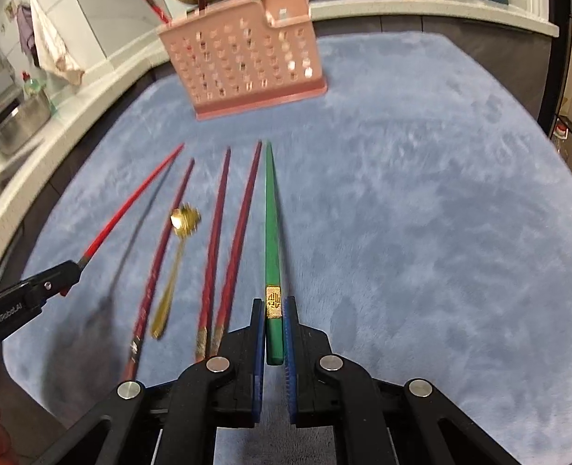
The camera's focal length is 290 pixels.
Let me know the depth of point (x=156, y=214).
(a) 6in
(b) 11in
(b)
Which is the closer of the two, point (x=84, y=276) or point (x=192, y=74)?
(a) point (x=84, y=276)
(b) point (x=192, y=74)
(a)
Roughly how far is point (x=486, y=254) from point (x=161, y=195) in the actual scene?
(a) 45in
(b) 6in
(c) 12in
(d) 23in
(c)
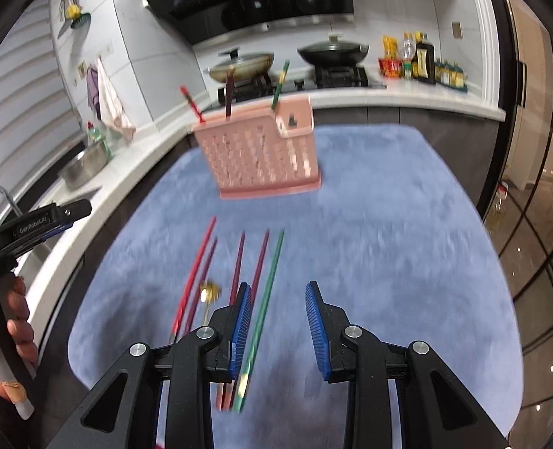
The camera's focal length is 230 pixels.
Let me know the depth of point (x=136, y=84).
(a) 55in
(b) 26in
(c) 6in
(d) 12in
(b)
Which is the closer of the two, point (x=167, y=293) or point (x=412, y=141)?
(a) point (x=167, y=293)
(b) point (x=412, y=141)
(a)
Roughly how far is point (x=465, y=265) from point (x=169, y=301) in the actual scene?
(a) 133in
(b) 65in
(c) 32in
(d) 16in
(d)
